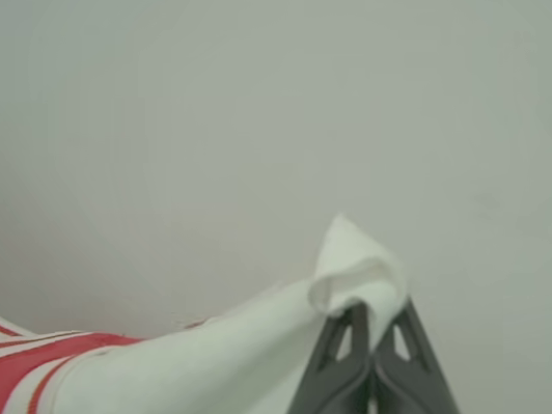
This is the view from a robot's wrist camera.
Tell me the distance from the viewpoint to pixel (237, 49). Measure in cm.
Somewhere near 32.8 cm.
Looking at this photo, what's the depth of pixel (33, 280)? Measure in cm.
About 40.3 cm from the camera.
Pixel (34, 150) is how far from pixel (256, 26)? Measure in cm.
I'd say 18.0 cm.
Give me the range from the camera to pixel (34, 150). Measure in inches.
About 15.2 in from the camera.
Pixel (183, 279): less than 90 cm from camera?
Yes
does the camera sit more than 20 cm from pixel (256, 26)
Yes
